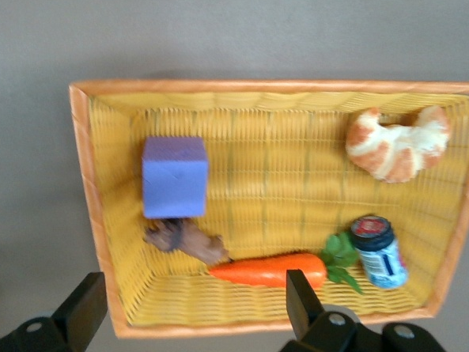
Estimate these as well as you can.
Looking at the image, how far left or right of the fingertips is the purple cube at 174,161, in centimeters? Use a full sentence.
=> The left/right gap between the gripper fingers and the purple cube at 174,161 measures 2.7 centimeters to the left.
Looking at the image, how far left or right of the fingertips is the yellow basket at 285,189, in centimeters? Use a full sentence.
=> The left/right gap between the gripper fingers and the yellow basket at 285,189 measures 9.4 centimeters to the right.
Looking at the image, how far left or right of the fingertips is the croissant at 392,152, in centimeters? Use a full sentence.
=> The left/right gap between the gripper fingers and the croissant at 392,152 measures 19.4 centimeters to the right.
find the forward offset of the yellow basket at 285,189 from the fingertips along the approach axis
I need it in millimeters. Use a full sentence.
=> Measured along the approach axis, the fingertips are short of the yellow basket at 285,189 by 207 millimeters.
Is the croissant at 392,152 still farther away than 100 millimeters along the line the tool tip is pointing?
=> Yes
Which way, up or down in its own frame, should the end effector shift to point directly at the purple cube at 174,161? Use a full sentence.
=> In the end effector's frame, the vertical direction toward the purple cube at 174,161 is up.
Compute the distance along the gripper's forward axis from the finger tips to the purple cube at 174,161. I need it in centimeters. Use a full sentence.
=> The remaining forward travel before the fingers are even with the purple cube at 174,161 is 12.1 centimeters.
